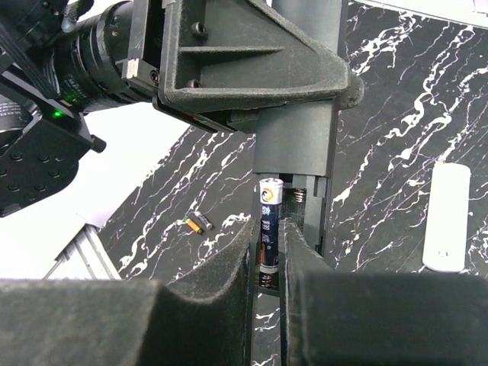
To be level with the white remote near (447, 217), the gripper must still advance 14.5cm.
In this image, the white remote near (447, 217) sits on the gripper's right.
